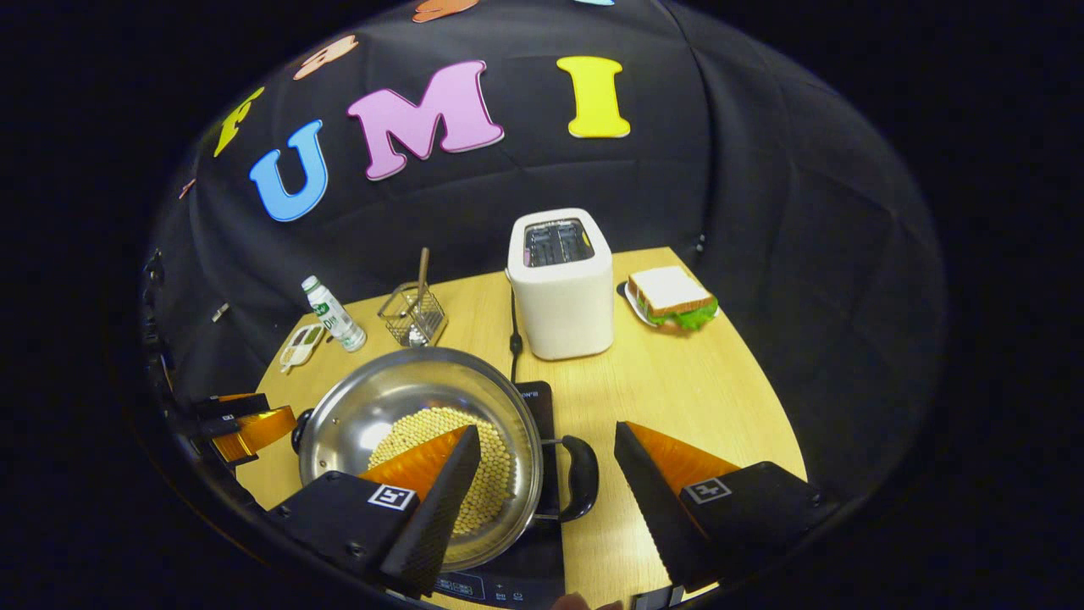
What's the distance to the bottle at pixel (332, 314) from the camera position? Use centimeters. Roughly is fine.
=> 44 cm
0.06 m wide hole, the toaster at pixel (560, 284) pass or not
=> Nope
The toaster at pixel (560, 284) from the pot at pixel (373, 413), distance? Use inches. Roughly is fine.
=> 11 in
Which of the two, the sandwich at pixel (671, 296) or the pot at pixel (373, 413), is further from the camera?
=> The sandwich
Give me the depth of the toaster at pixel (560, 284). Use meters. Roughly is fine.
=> 0.30 m
